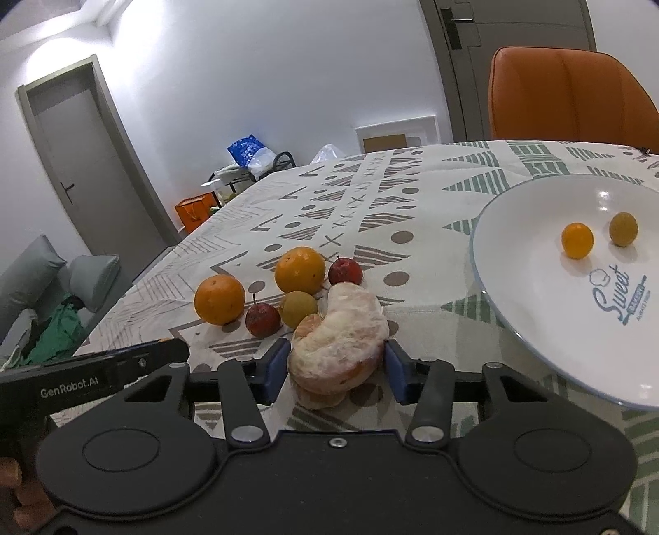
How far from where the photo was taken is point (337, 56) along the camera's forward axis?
1.358 meters

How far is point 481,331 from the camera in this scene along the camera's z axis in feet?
0.522

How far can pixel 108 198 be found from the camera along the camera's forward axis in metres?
1.990

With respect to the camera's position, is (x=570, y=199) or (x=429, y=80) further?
(x=429, y=80)

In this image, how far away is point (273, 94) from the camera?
1.615 meters

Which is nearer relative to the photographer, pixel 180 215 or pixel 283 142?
pixel 283 142

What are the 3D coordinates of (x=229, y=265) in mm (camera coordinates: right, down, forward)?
(-112, -7, 303)

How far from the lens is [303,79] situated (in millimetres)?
1499

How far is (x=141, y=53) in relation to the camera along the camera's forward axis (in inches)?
62.15

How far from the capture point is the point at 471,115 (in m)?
1.324

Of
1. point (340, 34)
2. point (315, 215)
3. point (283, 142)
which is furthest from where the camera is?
point (283, 142)

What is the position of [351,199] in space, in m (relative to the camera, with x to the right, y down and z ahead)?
(0.014, -0.083, 0.348)

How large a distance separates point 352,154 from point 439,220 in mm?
1594

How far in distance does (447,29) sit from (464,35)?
0.300 feet

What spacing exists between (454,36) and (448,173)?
1346 mm

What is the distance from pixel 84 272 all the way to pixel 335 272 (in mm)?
1758

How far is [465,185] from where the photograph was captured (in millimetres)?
293

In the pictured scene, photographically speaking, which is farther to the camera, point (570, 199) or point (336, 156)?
point (336, 156)

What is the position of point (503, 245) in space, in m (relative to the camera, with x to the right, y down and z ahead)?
(0.104, -0.016, 0.174)

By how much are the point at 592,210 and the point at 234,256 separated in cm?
34.0

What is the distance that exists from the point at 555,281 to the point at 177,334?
300 millimetres

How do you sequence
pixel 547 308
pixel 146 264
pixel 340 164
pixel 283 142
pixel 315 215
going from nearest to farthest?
1. pixel 547 308
2. pixel 315 215
3. pixel 340 164
4. pixel 283 142
5. pixel 146 264

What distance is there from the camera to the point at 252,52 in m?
1.452
